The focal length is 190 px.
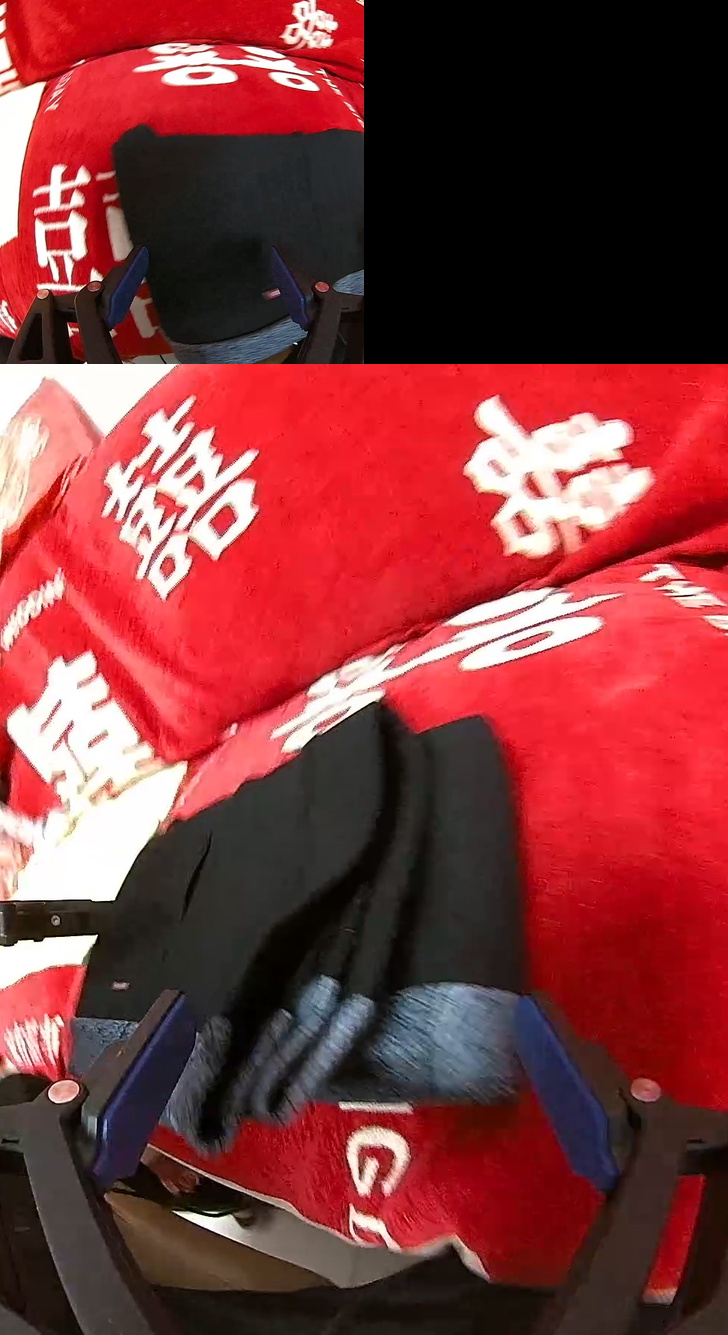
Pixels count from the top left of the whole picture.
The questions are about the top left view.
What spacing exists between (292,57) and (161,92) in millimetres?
367

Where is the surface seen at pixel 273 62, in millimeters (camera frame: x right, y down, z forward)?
(186, -267, 330)

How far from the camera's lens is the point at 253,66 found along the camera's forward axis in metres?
0.310

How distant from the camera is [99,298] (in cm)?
6.9

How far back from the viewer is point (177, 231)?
0.165 meters

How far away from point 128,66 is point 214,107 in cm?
19.4

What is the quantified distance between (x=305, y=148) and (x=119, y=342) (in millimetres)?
303

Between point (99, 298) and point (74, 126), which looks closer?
point (99, 298)

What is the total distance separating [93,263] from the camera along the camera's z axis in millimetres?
168

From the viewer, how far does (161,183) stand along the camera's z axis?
0.585 ft

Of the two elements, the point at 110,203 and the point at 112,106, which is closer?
the point at 110,203

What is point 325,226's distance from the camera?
165mm

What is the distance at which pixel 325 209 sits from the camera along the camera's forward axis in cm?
17.2

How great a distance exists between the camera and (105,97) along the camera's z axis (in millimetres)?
260

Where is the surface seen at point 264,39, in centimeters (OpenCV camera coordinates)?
(17.6, -33.5, 32.9)

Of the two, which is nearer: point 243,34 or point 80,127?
point 80,127

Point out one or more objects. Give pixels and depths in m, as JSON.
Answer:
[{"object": "black pants", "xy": [248, 207], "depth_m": 0.171}, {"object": "red sofa cover", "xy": [207, 107], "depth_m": 0.247}]

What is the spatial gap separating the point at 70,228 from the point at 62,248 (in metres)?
0.024
